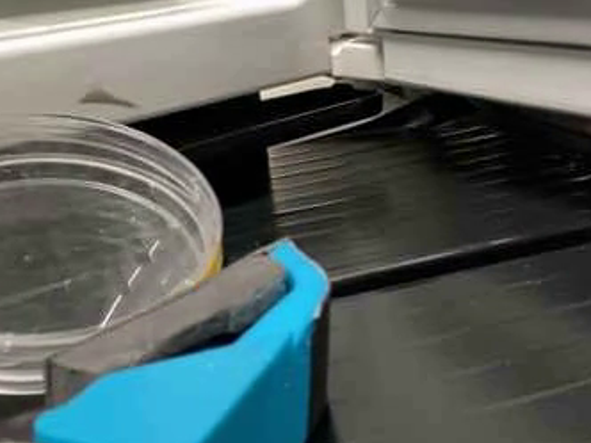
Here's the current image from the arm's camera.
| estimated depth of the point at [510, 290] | 21.4 cm |
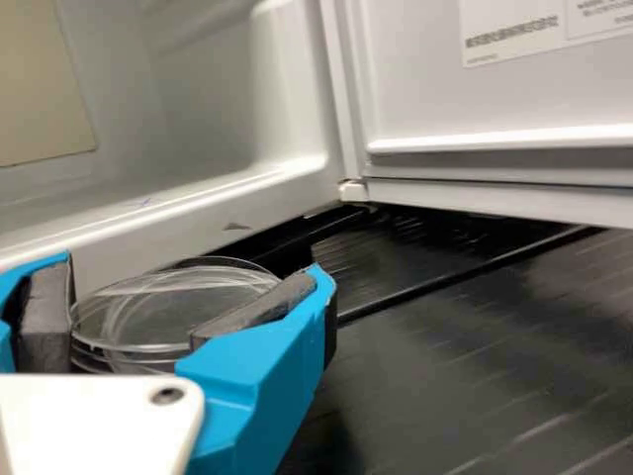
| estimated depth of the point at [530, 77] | 21.6 cm |
